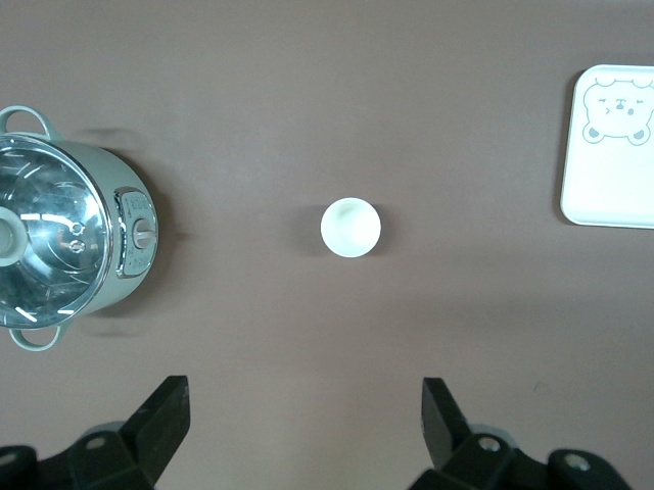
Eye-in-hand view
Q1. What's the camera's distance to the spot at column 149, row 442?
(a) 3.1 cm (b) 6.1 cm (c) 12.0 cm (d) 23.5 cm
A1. c

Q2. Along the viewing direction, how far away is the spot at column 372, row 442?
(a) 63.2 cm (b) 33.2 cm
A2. a

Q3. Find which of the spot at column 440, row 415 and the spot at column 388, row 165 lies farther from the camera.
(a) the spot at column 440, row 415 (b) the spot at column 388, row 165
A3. b

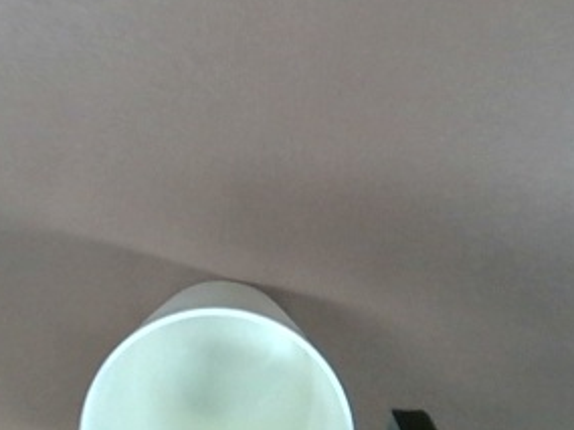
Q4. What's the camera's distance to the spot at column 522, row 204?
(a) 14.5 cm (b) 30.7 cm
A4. b

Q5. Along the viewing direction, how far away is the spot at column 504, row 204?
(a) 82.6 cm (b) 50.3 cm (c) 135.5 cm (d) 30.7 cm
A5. d

